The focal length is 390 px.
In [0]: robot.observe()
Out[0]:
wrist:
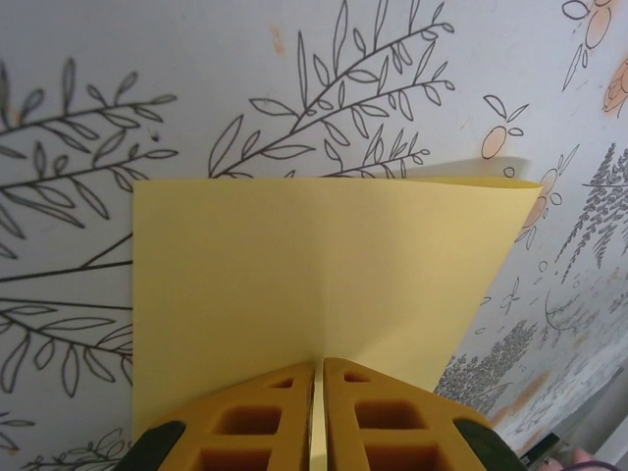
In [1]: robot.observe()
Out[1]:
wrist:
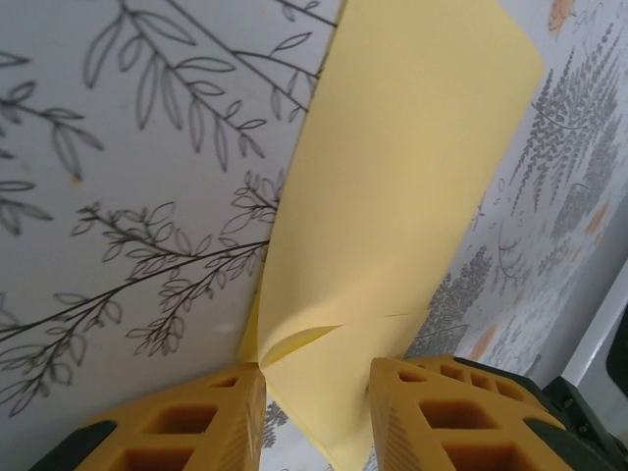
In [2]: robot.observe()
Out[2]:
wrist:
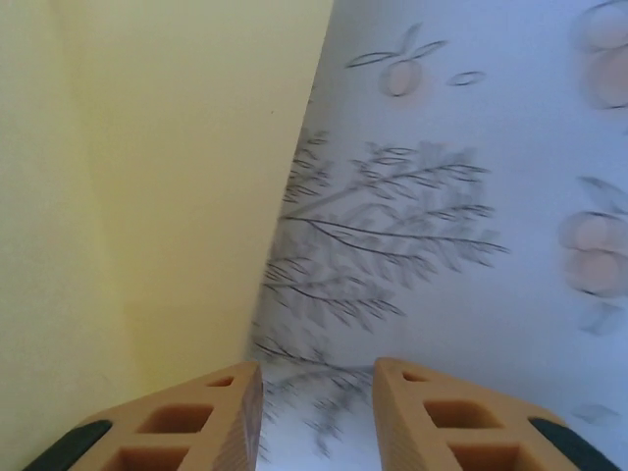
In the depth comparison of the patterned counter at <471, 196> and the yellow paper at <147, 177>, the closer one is the patterned counter.
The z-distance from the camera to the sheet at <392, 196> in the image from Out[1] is 109 mm.
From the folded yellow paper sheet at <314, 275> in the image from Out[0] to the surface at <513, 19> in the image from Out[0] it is 61 mm.
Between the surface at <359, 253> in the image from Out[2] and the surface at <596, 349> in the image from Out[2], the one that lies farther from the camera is the surface at <359, 253> in the image from Out[2].
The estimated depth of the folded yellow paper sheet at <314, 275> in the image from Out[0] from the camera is 75 mm.
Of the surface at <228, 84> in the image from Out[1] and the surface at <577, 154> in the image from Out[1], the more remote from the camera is the surface at <577, 154> in the image from Out[1].
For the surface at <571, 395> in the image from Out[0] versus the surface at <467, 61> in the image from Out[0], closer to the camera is the surface at <467, 61> in the image from Out[0].
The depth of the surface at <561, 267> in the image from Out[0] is 163 mm.
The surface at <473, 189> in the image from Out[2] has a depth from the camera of 84 mm.
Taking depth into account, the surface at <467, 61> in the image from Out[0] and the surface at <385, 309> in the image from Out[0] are 57 mm apart.
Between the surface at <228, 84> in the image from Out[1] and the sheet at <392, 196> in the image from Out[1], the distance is 61 mm.
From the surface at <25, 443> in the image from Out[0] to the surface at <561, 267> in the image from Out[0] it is 184 mm.
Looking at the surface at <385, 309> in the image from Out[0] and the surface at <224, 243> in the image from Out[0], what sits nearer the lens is the surface at <224, 243> in the image from Out[0].
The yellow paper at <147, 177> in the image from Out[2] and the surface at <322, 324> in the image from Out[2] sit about 67 mm from each other.
